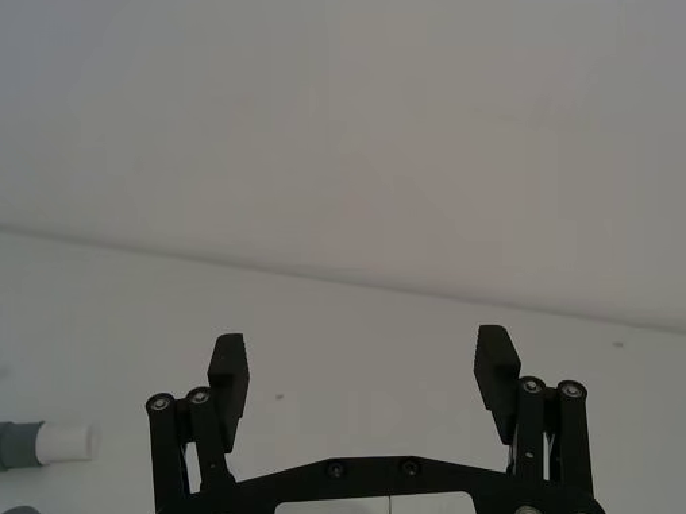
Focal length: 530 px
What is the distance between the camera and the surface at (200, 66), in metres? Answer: 0.411 metres
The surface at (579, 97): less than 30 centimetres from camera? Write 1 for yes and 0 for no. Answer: 0
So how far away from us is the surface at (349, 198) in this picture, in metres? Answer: 0.458 metres
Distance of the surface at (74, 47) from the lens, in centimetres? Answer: 41.9 centimetres
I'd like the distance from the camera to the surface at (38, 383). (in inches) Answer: 14.3 inches
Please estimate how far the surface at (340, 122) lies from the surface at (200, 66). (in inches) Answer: 4.5 inches
